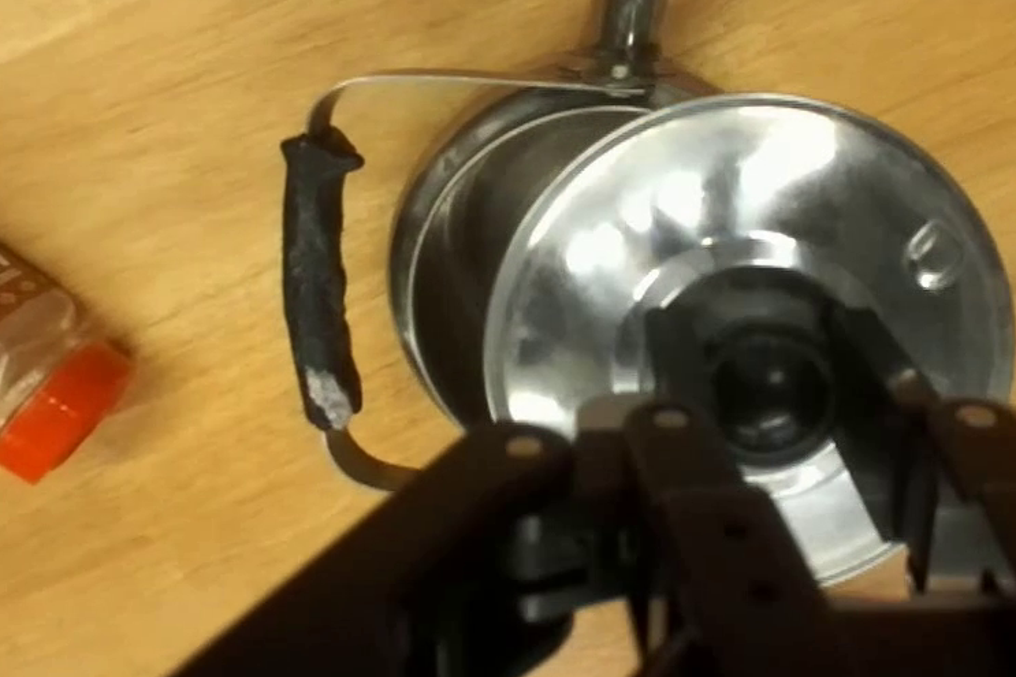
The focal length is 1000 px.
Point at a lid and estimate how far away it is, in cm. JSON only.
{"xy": [748, 182], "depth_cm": 16.8}
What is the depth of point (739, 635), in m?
0.081
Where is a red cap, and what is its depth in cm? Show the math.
Location: (62, 415)
Opposite edges: (38, 388), (88, 433)
Size in pixels = √((88 − 38)² + (433 − 388)²) = 67 px
Actual size ≈ 1.8 cm
Distance from the camera = focal length × actual size / size in pixels = 1000 × 1.8 / 67 = 26.9 cm
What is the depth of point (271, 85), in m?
0.285
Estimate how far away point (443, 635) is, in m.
0.099
